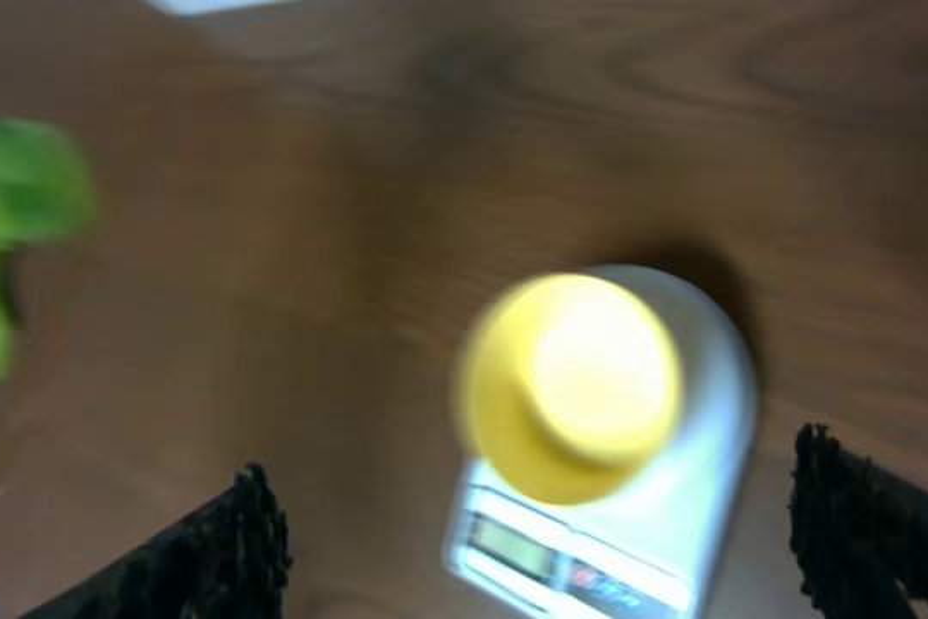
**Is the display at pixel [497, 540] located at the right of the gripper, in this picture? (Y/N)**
N

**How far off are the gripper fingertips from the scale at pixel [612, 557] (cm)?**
About 25.0 cm from the scale at pixel [612, 557].

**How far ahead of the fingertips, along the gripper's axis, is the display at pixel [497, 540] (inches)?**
That'd be 7.3 in.

